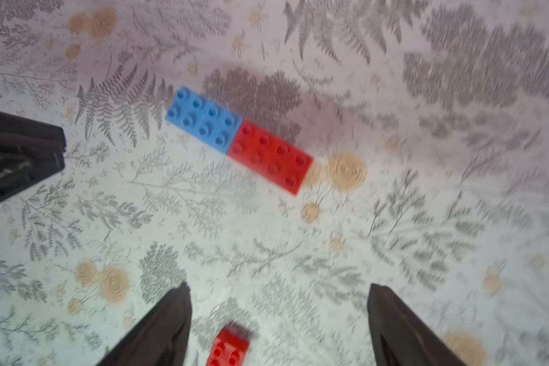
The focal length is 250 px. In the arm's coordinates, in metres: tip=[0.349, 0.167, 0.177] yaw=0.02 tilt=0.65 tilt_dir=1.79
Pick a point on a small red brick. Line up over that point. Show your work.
Small red brick: at (228, 362)
Where the gripper would land: (306, 246)
Error right in the picture ~ -0.071 m
Error up in the picture ~ -0.097 m
Picture right, in the arm's axes = (cos(yaw), sin(yaw)) = (cos(0.02), sin(0.02)) = (1.000, 0.020)
Picture up, in the arm's axes = (-sin(yaw), cos(yaw)) = (-0.020, 1.000)
Move = error right * picture right + error up * picture up = -0.071 * (1.000, 0.020) + (-0.097) * (-0.020, 1.000) = (-0.069, -0.098) m
New position = tip + move = (0.349, 0.167) + (-0.069, -0.098) = (0.280, 0.069) m
Length of the move = sqrt((-0.069)**2 + (-0.098)**2) = 0.120 m
Lined up already (within 0.02 m)? 0.120 >= 0.02, so no
